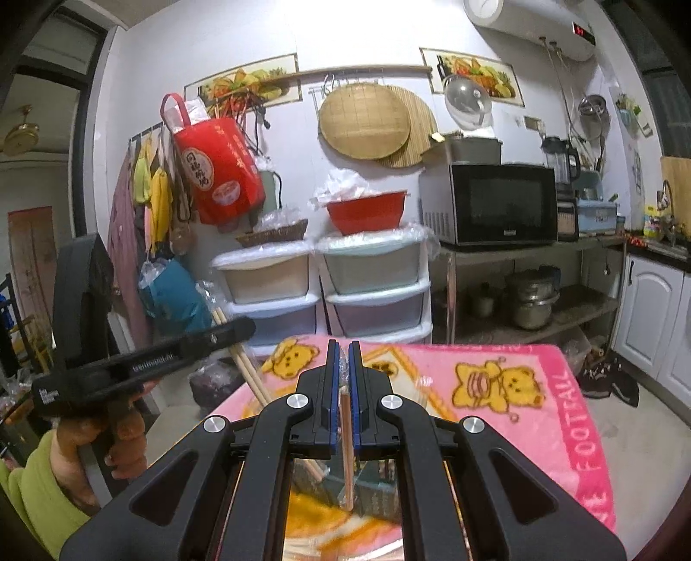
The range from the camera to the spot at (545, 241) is 68.5 cm.
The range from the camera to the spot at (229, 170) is 80.0 cm.
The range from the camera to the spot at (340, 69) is 88.2 cm.
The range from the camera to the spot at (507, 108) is 94.9 cm.
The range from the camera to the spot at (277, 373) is 65.3 cm.
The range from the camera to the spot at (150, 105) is 88.2 cm.
